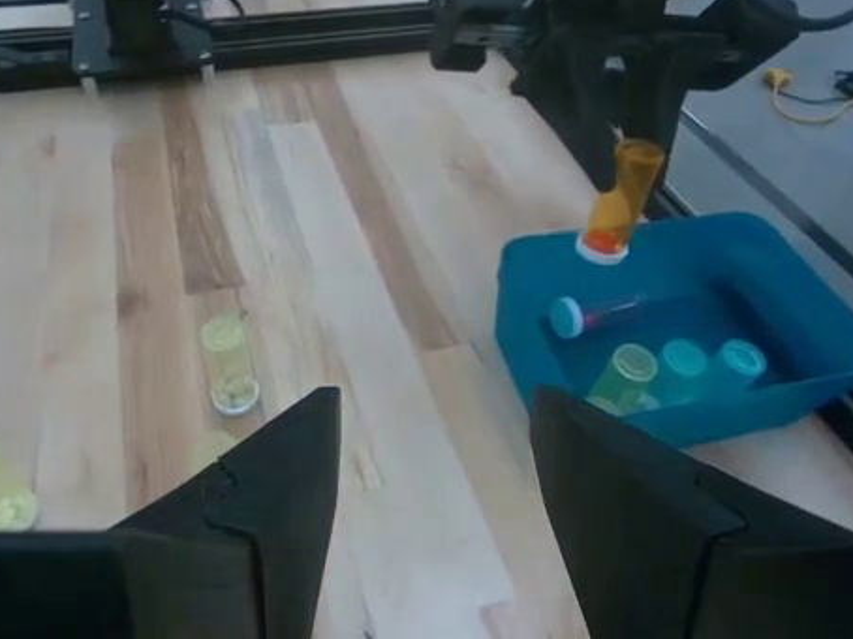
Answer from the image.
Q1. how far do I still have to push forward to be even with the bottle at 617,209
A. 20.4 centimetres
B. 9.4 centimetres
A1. A.

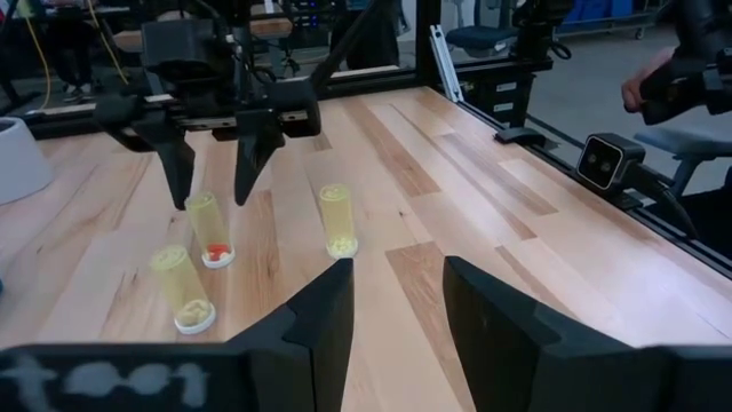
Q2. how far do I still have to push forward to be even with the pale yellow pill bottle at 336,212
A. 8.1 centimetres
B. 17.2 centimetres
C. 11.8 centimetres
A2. B.

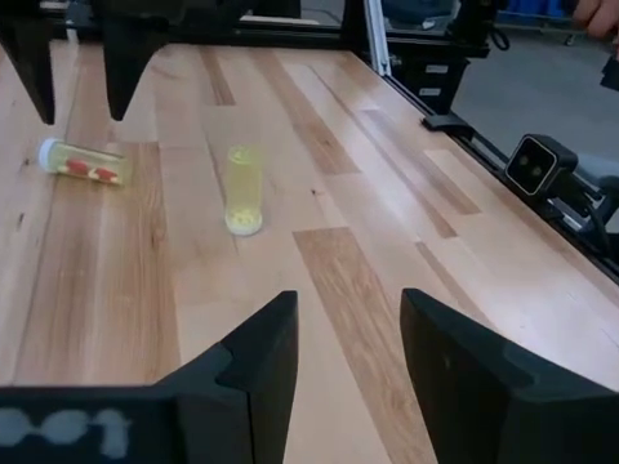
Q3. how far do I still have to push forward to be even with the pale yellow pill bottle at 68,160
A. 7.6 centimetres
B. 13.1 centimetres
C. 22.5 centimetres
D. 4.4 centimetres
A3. C.

